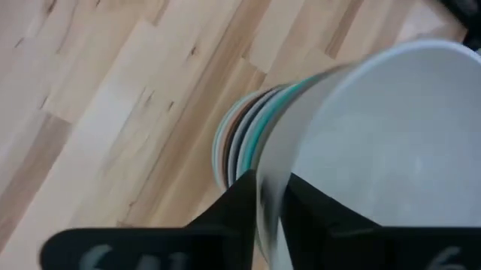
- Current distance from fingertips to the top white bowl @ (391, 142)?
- It's 10.1 centimeters.
